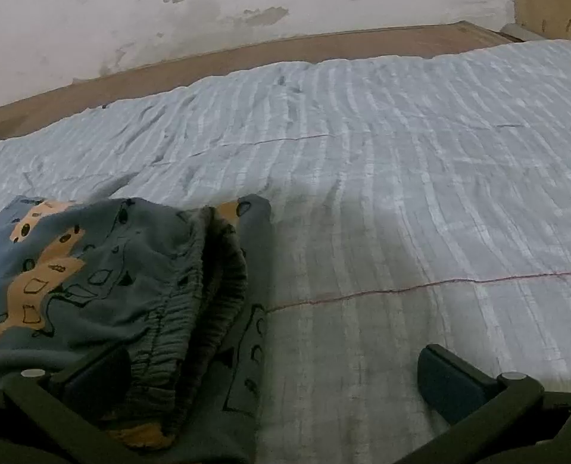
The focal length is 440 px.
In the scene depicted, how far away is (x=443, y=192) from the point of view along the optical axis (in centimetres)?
25.3

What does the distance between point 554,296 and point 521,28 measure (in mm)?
1277

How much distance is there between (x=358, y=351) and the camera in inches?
6.11

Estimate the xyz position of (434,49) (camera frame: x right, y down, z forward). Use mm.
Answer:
(331, -405, 889)

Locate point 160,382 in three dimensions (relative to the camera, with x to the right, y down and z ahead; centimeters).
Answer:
(-4.3, 5.1, 14.3)

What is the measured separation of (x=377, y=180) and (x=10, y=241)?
23.5 cm

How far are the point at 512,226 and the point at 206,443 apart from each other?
176 millimetres

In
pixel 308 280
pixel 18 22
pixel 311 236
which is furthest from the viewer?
pixel 18 22

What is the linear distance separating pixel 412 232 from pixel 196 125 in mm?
298

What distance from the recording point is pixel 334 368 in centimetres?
15.1

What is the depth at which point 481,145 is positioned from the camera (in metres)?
0.310

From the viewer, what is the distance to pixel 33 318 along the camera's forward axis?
18.1 cm

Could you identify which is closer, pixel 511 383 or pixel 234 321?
pixel 511 383

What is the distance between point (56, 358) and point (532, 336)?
176 millimetres

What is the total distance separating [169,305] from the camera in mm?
172

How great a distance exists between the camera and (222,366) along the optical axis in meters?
0.159

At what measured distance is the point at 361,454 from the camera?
121 mm

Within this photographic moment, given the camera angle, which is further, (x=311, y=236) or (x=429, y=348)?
(x=311, y=236)

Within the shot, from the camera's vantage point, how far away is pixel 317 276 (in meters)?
0.201

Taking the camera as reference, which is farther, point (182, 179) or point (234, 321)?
point (182, 179)

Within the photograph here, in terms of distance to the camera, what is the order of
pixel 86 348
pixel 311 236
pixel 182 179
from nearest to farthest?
pixel 86 348
pixel 311 236
pixel 182 179

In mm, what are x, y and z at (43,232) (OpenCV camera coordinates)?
(-141, 0, 233)
